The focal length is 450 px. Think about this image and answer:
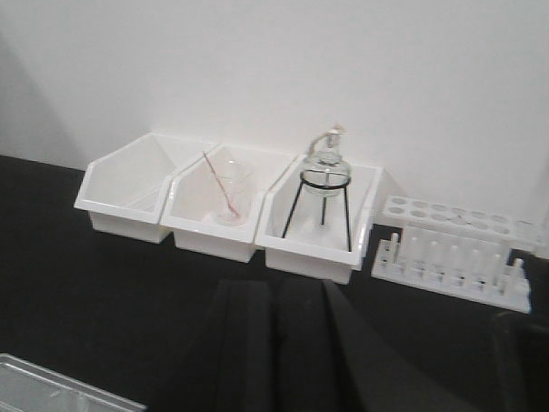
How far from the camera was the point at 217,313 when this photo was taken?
0.325 feet

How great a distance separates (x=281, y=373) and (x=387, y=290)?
0.610 meters

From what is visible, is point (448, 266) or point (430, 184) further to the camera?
point (430, 184)

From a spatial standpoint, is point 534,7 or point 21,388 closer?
point 21,388

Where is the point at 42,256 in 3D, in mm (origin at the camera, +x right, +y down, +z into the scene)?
(-365, 79, 715)

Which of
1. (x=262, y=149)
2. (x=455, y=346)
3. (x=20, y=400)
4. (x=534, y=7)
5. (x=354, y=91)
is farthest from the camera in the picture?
(x=262, y=149)

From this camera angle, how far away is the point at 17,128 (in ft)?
3.372

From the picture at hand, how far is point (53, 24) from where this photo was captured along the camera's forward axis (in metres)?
0.884

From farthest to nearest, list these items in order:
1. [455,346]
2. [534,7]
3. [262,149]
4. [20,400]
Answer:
[262,149] > [534,7] > [455,346] > [20,400]

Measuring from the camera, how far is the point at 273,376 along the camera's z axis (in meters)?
0.080

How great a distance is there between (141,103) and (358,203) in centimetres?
47.8

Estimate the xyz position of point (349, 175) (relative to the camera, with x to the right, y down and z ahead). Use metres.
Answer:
(0.117, -0.048, 0.697)

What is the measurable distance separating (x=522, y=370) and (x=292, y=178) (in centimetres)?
41.4

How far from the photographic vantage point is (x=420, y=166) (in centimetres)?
77.2

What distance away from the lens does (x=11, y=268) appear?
684 millimetres

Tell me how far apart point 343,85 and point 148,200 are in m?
0.426

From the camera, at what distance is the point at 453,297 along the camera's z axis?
0.652m

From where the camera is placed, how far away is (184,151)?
89.7cm

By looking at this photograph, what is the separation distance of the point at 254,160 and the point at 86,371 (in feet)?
1.528

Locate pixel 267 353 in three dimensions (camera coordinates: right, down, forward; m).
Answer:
(-0.001, 0.028, 0.086)

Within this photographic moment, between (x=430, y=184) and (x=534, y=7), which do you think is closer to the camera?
(x=534, y=7)

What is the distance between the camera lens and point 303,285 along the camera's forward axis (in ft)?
0.368

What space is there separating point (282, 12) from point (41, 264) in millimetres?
552
